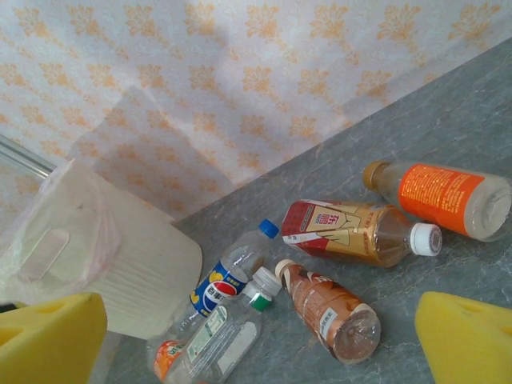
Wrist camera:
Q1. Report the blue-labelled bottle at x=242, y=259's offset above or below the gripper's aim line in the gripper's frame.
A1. The gripper should go 22.9 cm down.

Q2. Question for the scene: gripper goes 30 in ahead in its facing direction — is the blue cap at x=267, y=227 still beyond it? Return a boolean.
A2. False

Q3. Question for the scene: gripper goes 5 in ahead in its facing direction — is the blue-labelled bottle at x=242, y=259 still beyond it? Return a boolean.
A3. True

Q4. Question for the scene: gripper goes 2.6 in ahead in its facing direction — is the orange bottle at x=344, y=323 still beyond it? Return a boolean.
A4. True

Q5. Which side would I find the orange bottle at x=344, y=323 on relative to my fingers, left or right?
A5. I'm going with right.

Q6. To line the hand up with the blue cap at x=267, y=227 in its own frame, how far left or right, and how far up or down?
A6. The alignment correction needed for the blue cap at x=267, y=227 in the end effector's frame is 1.2 cm right and 18.8 cm down.

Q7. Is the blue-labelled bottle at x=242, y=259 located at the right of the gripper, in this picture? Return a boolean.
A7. False

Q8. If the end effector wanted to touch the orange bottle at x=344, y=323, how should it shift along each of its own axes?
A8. You'd move 7.6 cm right, 15.7 cm down and 12.9 cm forward.

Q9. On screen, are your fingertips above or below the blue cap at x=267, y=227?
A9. The fingertips appear below the blue cap at x=267, y=227 in the camera image.

